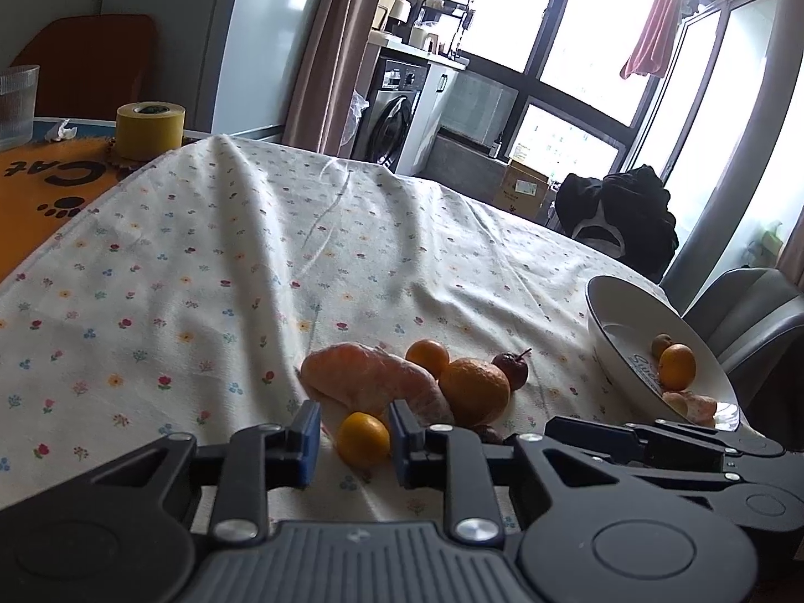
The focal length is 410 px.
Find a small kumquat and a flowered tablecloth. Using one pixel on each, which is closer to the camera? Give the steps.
Small kumquat: pixel (363, 439), depth ≈ 17.3 cm
Flowered tablecloth: pixel (228, 252), depth ≈ 27.9 cm
Depths: 17.3 < 27.9
Answer: small kumquat
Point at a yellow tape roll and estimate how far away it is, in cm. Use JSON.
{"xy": [150, 130], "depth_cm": 35.9}
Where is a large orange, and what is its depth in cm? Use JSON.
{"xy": [474, 391], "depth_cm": 20.1}
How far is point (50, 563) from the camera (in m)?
0.04
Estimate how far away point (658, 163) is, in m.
1.57
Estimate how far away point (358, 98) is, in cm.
132.4
